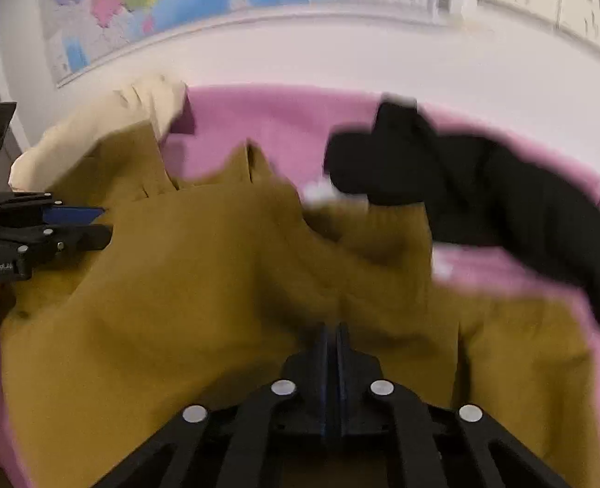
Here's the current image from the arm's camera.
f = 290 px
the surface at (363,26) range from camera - 24.3cm
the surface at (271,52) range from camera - 30.6cm
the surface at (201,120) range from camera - 37.9cm
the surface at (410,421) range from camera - 6.0cm
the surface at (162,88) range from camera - 37.5cm
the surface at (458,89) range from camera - 24.8cm
